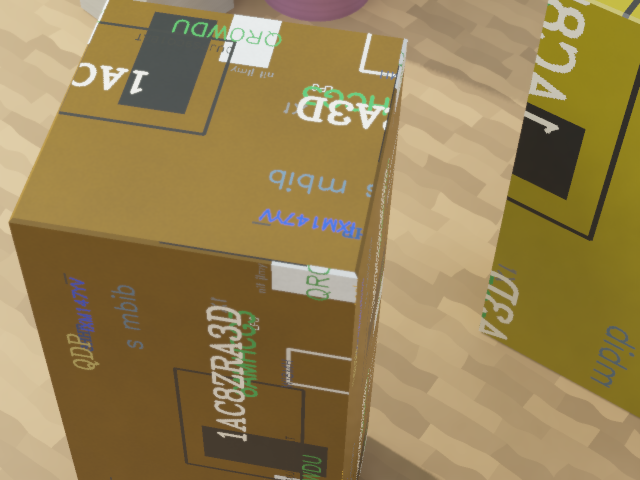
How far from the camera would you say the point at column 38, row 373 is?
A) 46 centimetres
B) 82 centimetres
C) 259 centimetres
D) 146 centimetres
A)
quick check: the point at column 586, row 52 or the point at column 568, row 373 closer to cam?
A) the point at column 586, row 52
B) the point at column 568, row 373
A)
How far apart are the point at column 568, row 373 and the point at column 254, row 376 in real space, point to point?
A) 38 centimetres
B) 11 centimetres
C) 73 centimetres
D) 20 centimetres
D)
